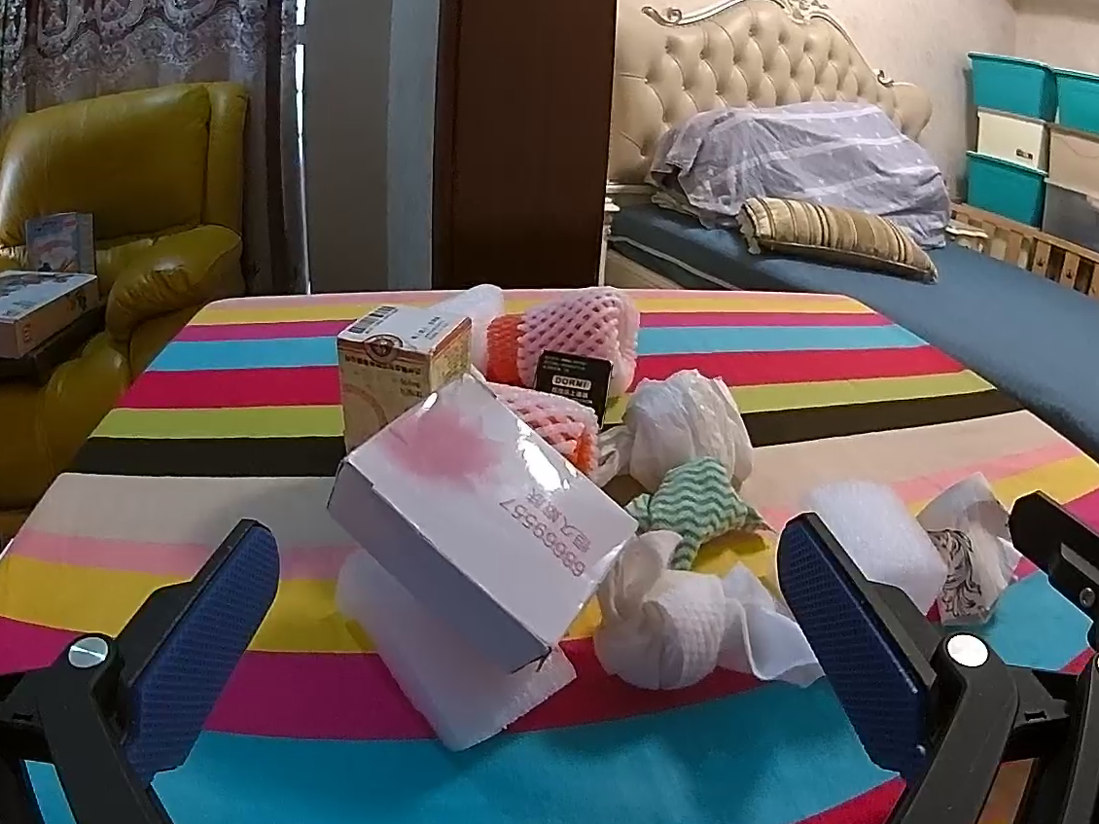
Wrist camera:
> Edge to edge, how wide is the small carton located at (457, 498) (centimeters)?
About 8.7 cm.
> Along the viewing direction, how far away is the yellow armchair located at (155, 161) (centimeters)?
About 129.4 cm.
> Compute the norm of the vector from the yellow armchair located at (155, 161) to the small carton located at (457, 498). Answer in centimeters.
About 157.3 cm.
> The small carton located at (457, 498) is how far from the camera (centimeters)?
About 18.8 cm.
